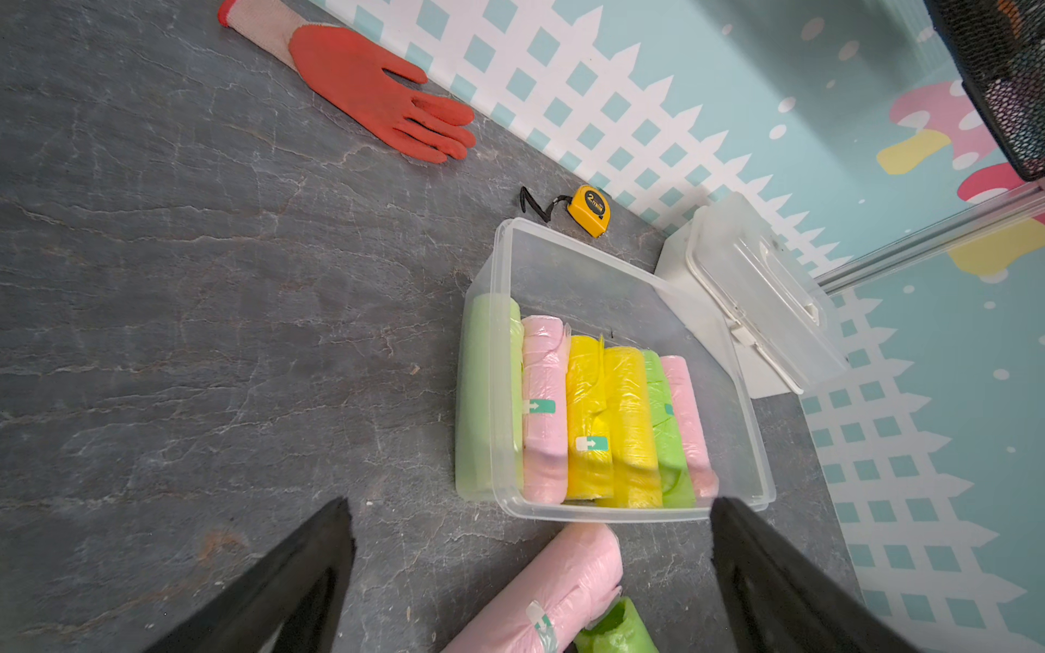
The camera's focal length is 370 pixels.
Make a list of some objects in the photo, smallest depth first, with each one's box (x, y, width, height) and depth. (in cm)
- green plastic bag roll: [455, 294, 68, 207]; 23.5 cm
- pink plastic bag roll: [443, 523, 180, 130]; 24.4 cm
- yellow plastic bag roll: [566, 336, 47, 164]; 28.6 cm
- pink plastic bag roll: [522, 316, 49, 188]; 30.6 cm
- yellow plastic bag roll: [597, 347, 66, 161]; 30.7 cm
- green plastic bag roll: [643, 350, 53, 158]; 32.3 cm
- orange rubber glove: [218, 0, 258, 163]; 34.3 cm
- pink plastic bag roll: [661, 356, 58, 142]; 35.7 cm
- white plastic storage box: [655, 193, 194, 202]; 47.2 cm
- yellow tape measure: [519, 184, 92, 54]; 47.6 cm

